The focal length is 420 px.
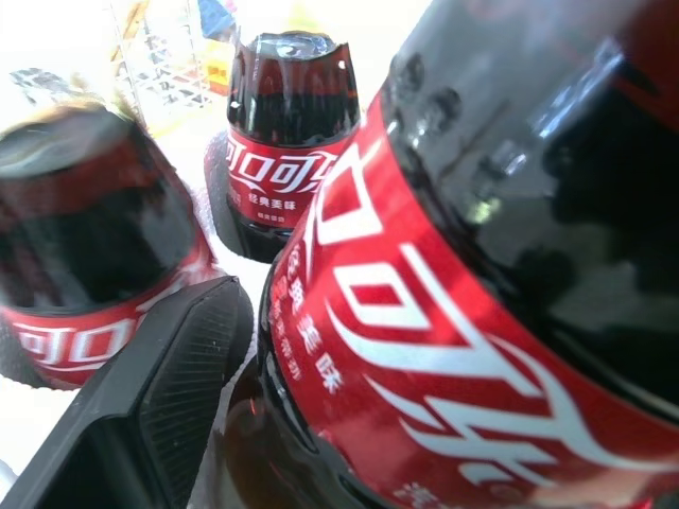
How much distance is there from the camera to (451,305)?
4.9 cm

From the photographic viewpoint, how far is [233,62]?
0.145 meters

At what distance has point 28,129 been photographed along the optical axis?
8.0cm

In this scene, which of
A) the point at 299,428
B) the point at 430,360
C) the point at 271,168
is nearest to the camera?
the point at 430,360

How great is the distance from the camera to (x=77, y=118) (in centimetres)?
8.4

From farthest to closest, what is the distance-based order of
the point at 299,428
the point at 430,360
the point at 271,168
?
1. the point at 271,168
2. the point at 299,428
3. the point at 430,360

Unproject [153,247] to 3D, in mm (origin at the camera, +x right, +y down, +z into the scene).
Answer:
(-41, -2, 93)

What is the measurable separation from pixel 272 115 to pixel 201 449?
105mm

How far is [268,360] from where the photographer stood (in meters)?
0.075

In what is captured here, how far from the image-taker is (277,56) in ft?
0.445

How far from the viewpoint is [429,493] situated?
0.206 feet

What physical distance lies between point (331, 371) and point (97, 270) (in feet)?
0.187

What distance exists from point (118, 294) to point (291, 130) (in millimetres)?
80

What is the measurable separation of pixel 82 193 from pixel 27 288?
1.00 inches

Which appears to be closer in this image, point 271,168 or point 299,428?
point 299,428

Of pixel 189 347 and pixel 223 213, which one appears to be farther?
pixel 223 213

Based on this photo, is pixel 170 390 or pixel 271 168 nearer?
pixel 170 390

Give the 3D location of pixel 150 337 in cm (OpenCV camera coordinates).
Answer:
(-3.2, 1.4, 7.0)

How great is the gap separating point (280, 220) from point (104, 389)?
104 millimetres

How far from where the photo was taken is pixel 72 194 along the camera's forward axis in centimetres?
7.9

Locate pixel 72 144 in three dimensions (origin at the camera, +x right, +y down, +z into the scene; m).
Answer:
(-0.051, -0.022, 0.080)

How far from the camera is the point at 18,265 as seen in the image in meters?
0.083

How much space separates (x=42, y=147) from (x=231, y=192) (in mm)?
87
